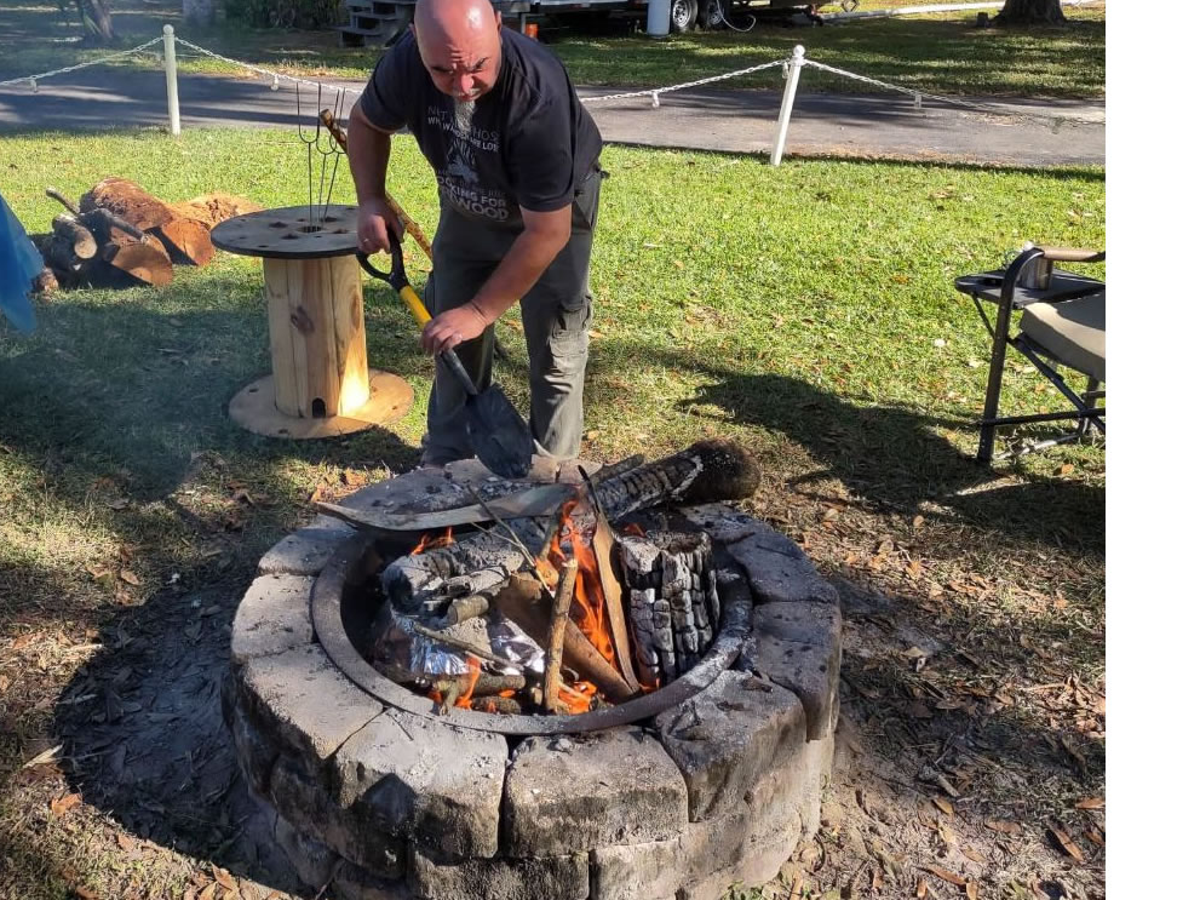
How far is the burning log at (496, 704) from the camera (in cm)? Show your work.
Opposite edges: (471, 703), (522, 707)
Real size ≈ 11.4 cm
Size in pixels = √((522 - 471)² + (707 - 703)²) = 51 px
Focal length ≈ 1140 px
Distance from the camera = focal length · real size / size in pixels = 1140 · 11.4 / 51 = 254.8 cm
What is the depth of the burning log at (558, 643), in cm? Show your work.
Opposite edges: (567, 559), (547, 713)
Real size ≈ 34.6 cm
Size in pixels = √((567 - 547)² + (713 - 559)²) = 155 px
Distance from the camera = focal length · real size / size in pixels = 1140 · 34.6 / 155 = 254.5 cm
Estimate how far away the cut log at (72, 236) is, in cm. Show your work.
Opposite edges: (55, 217), (95, 256)
Real size ≈ 30.5 cm
Size in pixels = √((95 - 55)² + (256 - 217)²) = 56 px
Distance from the camera = focal length · real size / size in pixels = 1140 · 30.5 / 56 = 620.9 cm
